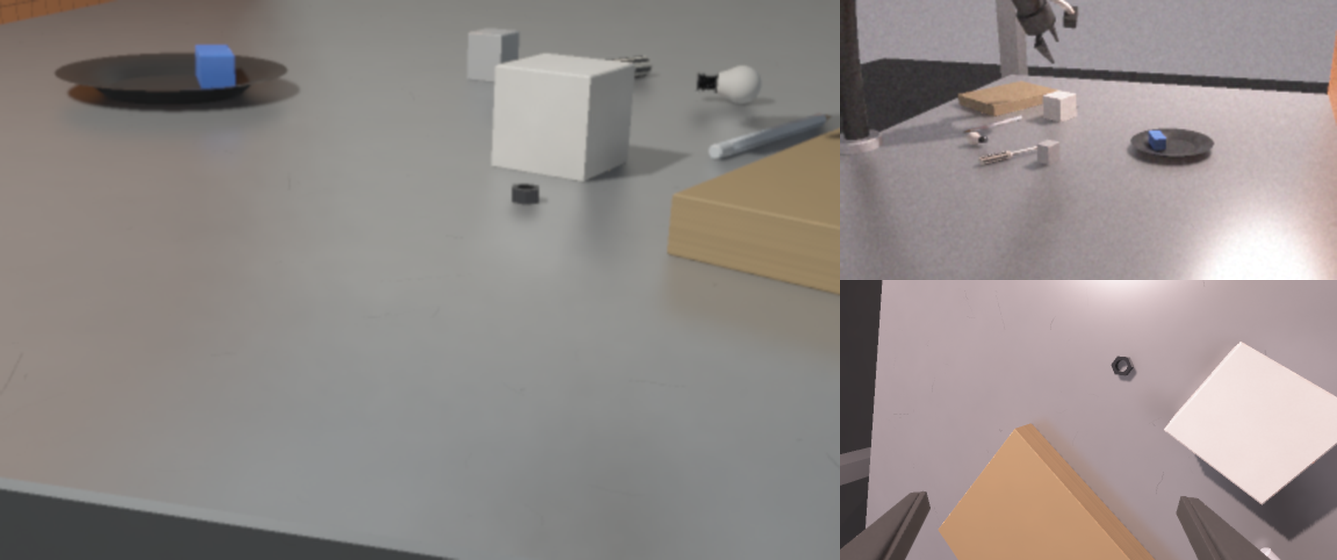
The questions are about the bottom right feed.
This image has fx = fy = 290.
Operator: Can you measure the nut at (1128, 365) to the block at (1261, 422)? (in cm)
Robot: 8.8
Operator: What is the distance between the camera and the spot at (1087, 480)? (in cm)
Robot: 23.9
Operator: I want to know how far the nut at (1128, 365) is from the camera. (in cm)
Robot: 20.4
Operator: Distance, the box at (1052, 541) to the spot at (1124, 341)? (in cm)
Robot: 16.1
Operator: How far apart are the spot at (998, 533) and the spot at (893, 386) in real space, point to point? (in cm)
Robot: 21.8
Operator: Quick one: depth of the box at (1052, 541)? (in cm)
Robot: 23.0
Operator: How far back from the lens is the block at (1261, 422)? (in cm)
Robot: 14.2
